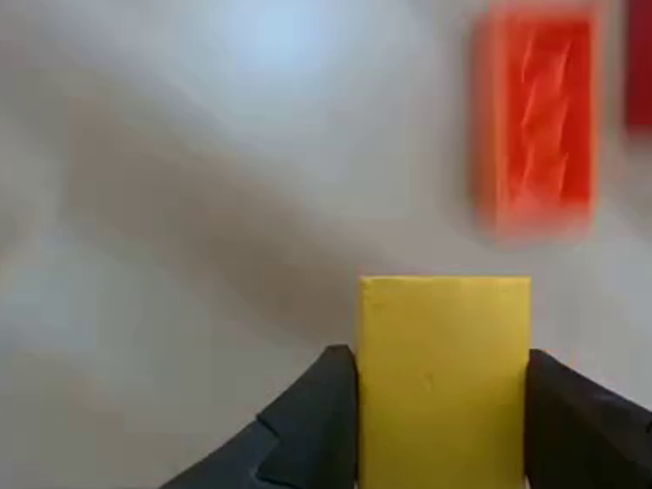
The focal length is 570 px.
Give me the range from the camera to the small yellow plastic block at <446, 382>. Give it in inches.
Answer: The depth is 3.7 in.
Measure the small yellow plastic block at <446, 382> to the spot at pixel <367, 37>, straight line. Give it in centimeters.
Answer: Somewhere around 12.2 cm.
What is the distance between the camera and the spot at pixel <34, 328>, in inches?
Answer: The camera is 7.1 in from the spot at pixel <34, 328>.
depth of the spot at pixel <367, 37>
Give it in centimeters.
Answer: It's 17.9 cm away.
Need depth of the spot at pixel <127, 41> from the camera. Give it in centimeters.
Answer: Around 17.3 cm.
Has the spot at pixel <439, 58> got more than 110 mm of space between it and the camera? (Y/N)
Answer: Y.
